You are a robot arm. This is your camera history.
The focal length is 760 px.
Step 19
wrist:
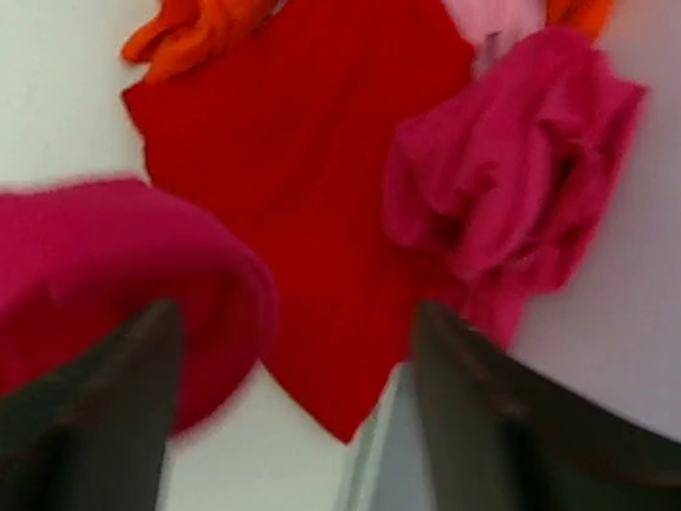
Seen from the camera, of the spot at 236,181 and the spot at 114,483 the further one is the spot at 236,181.
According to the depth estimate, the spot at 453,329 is 12.1cm from the camera.
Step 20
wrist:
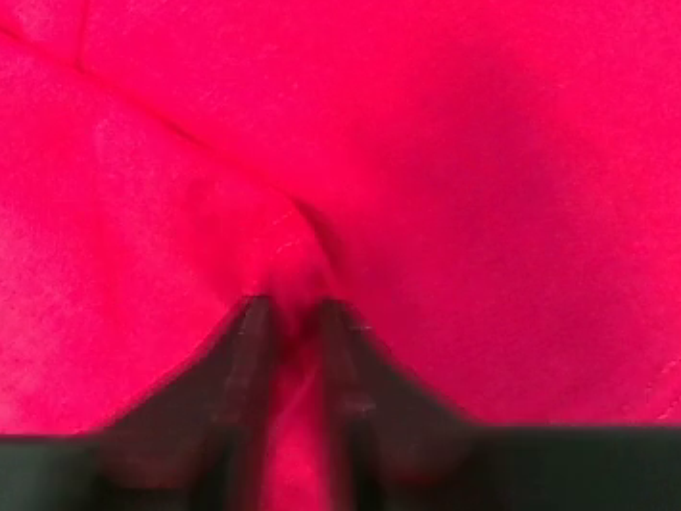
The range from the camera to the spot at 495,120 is 14.3cm.
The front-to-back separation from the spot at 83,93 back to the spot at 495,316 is 2.5cm.
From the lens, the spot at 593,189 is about 14.9cm away.
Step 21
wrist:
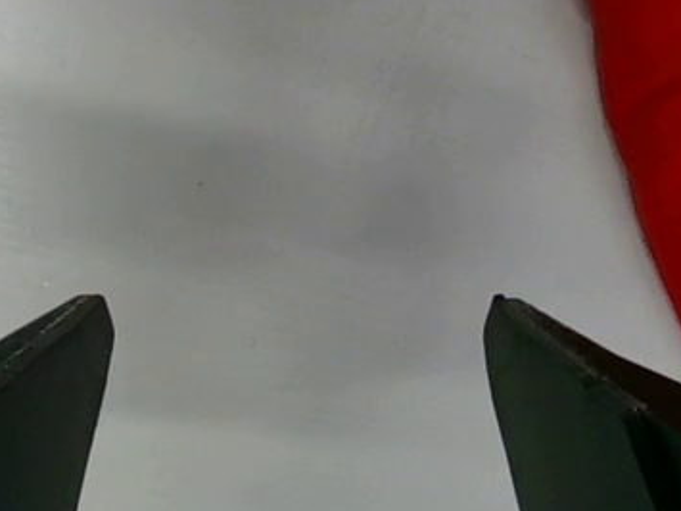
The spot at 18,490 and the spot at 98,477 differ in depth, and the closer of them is the spot at 18,490.
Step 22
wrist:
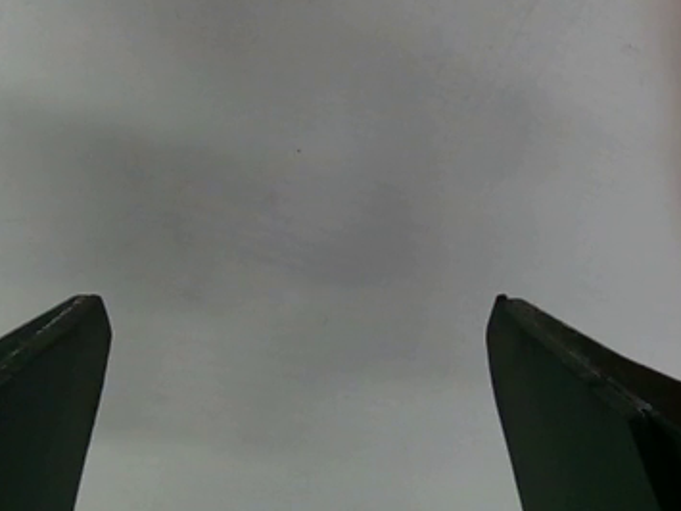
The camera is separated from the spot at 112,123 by 16.5cm.
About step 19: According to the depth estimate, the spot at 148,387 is 11.4cm from the camera.
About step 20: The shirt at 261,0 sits 13.1cm from the camera.
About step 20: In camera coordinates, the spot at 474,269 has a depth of 15.5cm.
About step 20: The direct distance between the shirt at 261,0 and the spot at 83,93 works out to 3.7cm.
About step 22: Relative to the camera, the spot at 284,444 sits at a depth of 22.8cm.
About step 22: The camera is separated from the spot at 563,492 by 11.0cm.
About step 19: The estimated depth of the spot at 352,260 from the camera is 45.1cm.
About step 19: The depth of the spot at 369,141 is 43.2cm.
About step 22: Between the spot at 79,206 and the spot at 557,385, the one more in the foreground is the spot at 557,385.
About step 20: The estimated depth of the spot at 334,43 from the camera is 13.5cm.
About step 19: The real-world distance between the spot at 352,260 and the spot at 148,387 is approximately 34.0cm.
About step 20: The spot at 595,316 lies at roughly 16.1cm from the camera.
